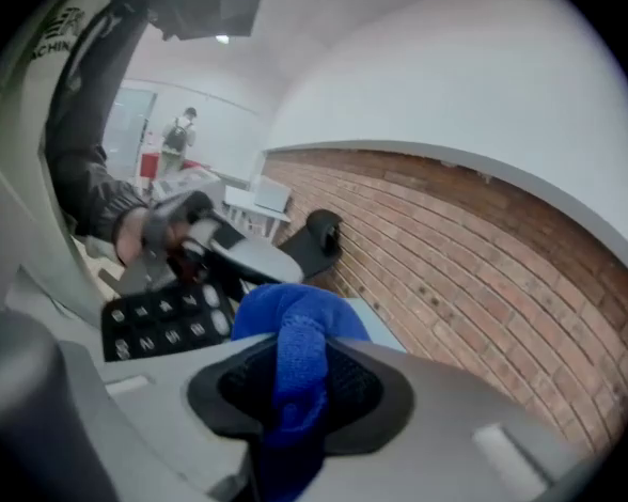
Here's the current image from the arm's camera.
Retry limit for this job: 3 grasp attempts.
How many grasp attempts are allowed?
Up to 3 grasp attempts are allowed.

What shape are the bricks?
The bricks are rectangular.

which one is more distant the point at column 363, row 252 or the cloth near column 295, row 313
the point at column 363, row 252

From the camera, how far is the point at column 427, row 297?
around 50 centimetres

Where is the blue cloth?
The blue cloth is between the gripper's jaws.

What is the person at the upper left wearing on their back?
A backpack

